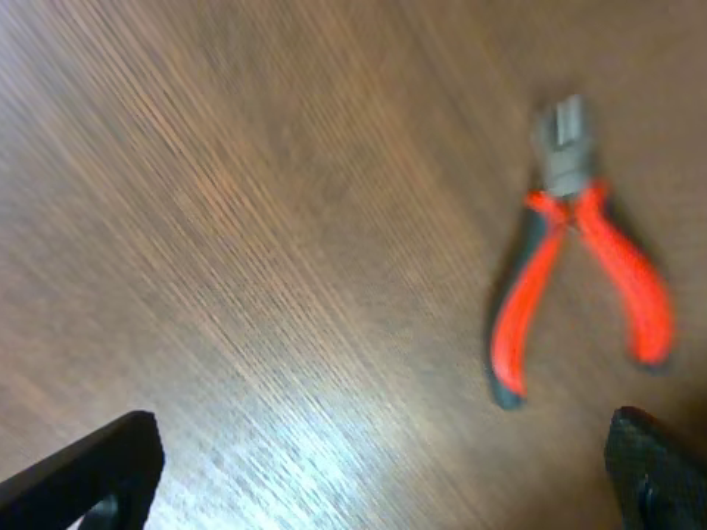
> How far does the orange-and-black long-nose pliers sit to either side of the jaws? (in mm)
63 millimeters right
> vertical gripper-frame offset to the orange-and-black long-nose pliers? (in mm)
20 millimeters up
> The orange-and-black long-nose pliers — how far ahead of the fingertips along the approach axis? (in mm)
approximately 87 millimeters
